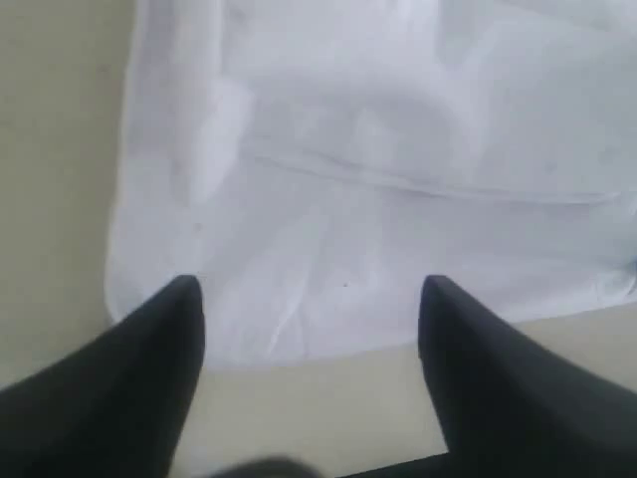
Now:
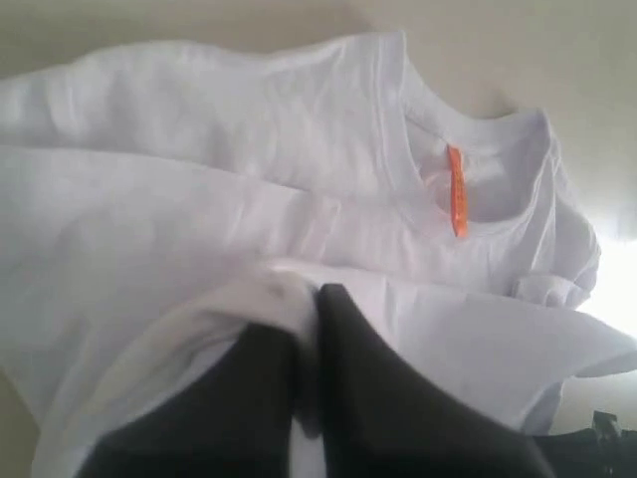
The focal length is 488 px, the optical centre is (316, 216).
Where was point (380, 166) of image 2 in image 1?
out of view
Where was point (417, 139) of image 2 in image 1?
out of view
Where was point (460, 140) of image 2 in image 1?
out of view
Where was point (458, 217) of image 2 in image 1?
out of view
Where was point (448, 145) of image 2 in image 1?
out of view
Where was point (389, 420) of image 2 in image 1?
on the gripper
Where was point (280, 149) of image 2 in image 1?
out of view
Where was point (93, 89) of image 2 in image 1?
out of view
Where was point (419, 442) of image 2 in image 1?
on the gripper
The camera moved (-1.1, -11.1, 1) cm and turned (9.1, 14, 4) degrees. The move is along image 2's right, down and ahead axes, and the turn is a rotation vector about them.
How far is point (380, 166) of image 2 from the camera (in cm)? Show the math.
Same point in image 1: out of view, so can't triangulate
Depth by eye: about 24.5 cm
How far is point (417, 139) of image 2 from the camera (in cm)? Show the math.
Same point in image 1: out of view, so can't triangulate
Depth by eye: about 26.5 cm
